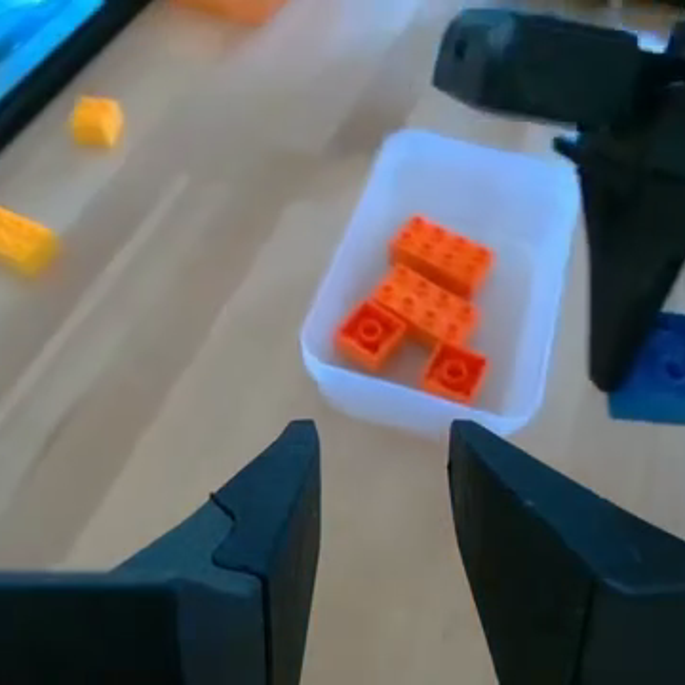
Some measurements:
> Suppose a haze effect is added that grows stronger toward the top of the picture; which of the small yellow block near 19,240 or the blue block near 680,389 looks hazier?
the small yellow block
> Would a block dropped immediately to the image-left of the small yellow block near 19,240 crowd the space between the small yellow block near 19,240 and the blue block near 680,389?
no
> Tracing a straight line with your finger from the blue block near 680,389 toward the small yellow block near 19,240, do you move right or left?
left
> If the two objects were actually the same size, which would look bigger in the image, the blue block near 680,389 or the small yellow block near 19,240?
the blue block
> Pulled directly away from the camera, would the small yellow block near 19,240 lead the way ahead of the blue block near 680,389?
yes
